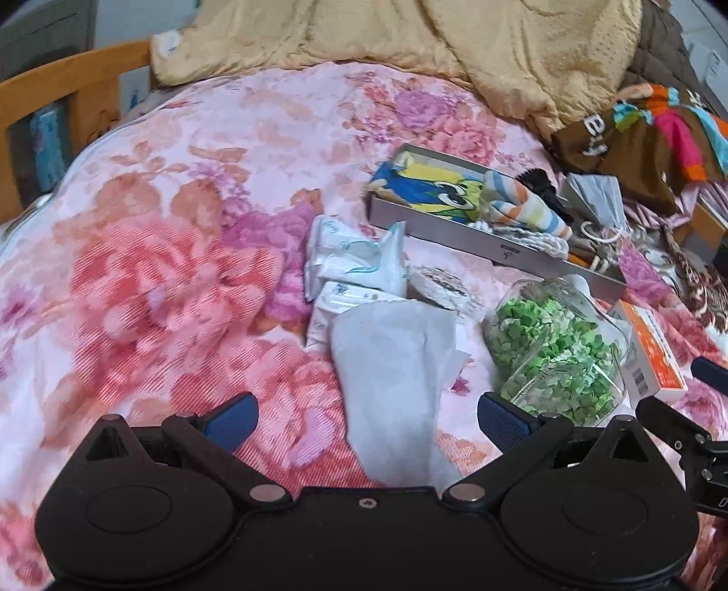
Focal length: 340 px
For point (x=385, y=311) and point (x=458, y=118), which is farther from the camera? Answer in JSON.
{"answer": "point (x=458, y=118)"}

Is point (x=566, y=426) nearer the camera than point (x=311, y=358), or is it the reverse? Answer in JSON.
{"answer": "point (x=566, y=426)"}

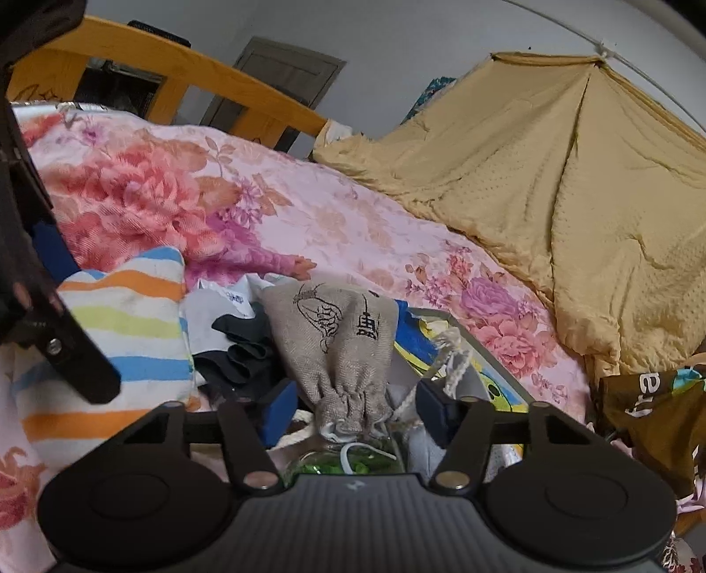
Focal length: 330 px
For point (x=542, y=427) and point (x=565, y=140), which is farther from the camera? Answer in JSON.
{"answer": "point (x=565, y=140)"}

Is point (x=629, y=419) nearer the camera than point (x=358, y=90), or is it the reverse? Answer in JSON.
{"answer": "point (x=629, y=419)"}

